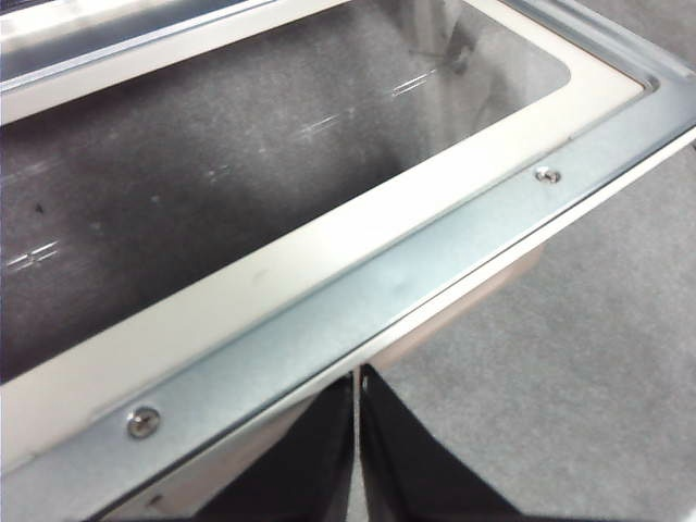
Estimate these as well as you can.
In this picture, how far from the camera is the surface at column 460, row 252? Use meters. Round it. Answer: 0.12 m
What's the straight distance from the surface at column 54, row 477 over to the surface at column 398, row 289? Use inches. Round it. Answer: 3 in
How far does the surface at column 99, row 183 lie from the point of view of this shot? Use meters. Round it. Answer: 0.17 m
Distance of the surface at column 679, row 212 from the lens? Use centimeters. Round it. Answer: 28 cm
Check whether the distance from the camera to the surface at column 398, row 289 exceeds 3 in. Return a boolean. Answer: true
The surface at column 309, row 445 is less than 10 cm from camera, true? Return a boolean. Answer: true
